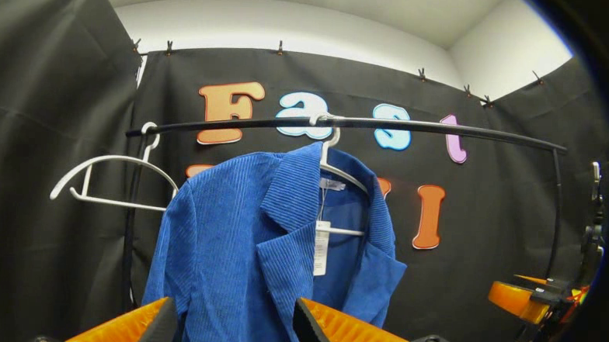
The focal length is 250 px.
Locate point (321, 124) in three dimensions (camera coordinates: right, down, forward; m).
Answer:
(0.029, -0.080, 0.374)

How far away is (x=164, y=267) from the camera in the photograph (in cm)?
19.2

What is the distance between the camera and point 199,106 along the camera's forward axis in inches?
36.04

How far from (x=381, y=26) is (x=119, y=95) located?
2342 mm

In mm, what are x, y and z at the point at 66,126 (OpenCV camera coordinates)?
(-651, -169, 449)

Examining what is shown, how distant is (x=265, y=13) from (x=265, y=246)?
81.66 inches

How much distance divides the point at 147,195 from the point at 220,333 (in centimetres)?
82.0

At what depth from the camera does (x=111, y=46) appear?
0.61 m

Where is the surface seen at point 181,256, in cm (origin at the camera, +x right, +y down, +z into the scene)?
(-12.5, 10.2, 22.0)

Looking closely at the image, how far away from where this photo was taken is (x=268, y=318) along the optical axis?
0.25 m

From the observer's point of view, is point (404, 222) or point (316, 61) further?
point (316, 61)

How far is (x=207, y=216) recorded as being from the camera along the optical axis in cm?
24.0

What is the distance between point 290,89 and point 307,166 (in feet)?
2.63

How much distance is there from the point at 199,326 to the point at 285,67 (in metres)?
1.11

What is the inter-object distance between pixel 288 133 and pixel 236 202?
71.3 centimetres

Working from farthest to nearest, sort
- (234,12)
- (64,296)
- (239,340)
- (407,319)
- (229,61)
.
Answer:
(234,12), (229,61), (407,319), (64,296), (239,340)

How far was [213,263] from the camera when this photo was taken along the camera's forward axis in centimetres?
22.8

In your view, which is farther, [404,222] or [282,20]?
[282,20]

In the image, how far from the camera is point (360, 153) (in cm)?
95.8

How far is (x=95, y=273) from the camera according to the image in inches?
21.65

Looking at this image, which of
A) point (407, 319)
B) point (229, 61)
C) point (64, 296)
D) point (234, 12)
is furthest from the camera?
point (234, 12)

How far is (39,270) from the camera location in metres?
0.30
